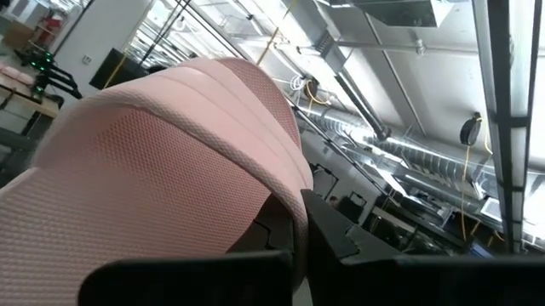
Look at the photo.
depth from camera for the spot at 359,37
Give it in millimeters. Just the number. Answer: 3131
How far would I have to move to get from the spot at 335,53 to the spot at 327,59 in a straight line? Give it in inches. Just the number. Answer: 5.4
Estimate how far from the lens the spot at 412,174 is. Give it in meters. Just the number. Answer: 4.695
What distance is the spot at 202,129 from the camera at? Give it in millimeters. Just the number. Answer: 78
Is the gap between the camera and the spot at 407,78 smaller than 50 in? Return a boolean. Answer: false
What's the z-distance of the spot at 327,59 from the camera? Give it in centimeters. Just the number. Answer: 333.4
